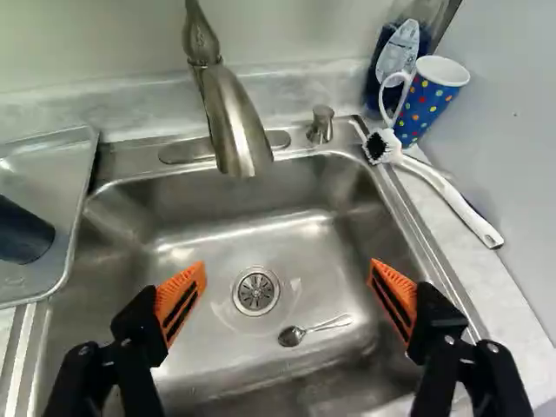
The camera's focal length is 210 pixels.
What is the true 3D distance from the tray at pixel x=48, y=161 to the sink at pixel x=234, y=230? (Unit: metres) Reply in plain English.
About 0.381 m.
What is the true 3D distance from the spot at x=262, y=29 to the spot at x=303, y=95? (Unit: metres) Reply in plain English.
About 0.137 m.
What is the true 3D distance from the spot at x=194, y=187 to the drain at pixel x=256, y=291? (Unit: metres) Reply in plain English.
About 0.272 m.
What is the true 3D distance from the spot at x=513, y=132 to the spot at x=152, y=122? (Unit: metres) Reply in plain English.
About 0.638 m.
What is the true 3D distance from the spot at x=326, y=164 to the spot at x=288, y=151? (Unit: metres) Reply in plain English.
About 0.088 m.
